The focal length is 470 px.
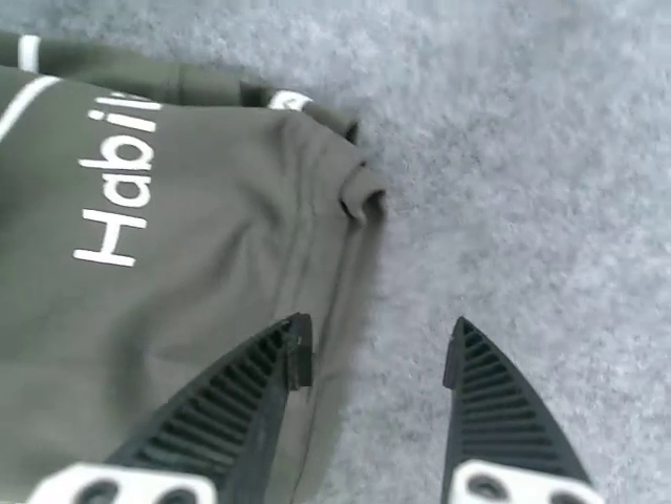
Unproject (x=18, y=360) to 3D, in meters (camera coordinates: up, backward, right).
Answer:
(-0.034, -0.148, -0.102)

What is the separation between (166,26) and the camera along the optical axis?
0.162 meters

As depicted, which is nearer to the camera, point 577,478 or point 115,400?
point 577,478

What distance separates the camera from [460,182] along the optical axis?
18.4 cm

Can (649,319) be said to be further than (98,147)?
Yes

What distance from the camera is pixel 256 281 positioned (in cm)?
17.6

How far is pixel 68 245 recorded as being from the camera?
155mm

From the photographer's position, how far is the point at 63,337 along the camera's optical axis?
0.151 meters

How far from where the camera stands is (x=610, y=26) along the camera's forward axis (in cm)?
18.1

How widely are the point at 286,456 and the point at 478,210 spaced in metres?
0.127

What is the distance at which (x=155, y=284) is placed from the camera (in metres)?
0.161

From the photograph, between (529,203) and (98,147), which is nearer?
(98,147)

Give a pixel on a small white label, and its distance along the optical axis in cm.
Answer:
(288, 102), 16.8 cm

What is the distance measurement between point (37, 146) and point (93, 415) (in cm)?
8.8

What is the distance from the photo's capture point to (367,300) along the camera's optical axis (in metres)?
0.188

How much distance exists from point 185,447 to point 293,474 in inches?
5.14

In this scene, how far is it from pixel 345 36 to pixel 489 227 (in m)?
0.090

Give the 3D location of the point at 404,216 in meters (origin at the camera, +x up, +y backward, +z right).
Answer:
(0.014, -0.184, 0.023)
